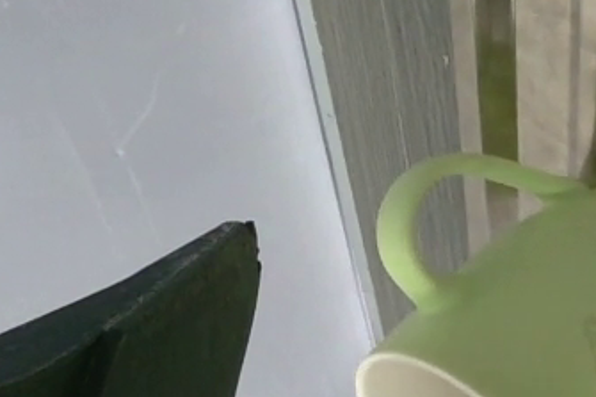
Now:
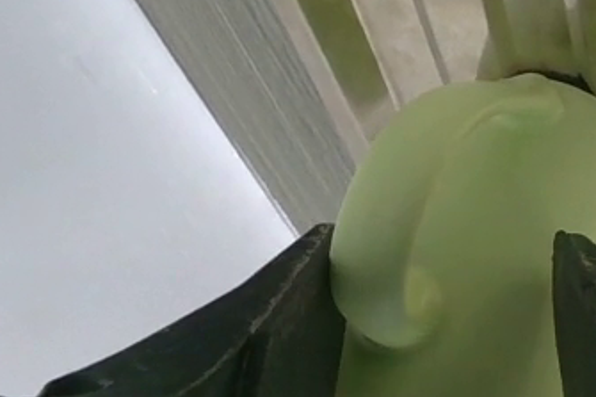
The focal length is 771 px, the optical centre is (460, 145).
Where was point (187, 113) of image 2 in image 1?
[320, 182]
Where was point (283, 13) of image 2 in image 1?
[464, 136]
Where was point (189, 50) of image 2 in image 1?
[355, 138]
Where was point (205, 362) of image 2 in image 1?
on the gripper
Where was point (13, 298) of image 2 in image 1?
hidden
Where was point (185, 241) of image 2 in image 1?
[284, 288]
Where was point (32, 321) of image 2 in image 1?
hidden
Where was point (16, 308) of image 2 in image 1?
hidden
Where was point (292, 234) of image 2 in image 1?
[363, 304]
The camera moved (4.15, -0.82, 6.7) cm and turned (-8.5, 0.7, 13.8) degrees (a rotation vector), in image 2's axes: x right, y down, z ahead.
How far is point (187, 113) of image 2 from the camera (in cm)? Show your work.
Match in image 1: (320, 182)
Lens distortion: small
Without the rotation = (320, 182) rotated by (8.5, -0.7, -13.8) degrees = (309, 102)
Parallax in x = 309 - 187 = 122 px
Pixels from centre = 309 - 460 = -151 px
Depth = (focal length × move right - pixels from centre × move ahead) / parallax = (771 × 4.15 - (-151) × 6.7) / 122 = (3199.65 - (-1011.7)) / 122 = 4211.35 / 122 = 34.5 cm
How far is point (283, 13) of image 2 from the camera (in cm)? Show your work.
Match in image 1: (464, 136)
Lens distortion: small
Without the rotation = (464, 136) rotated by (8.5, -0.7, -13.8) degrees = (439, 22)
Parallax in x = 439 - 283 = 156 px
Pixels from centre = 439 - 460 = -21 px
Depth = (focal length × move right - pixels from centre × move ahead) / parallax = (771 × 4.15 - (-21) × 6.7) / 156 = (3199.65 - (-140.7)) / 156 = 3340.35 / 156 = 21.4 cm
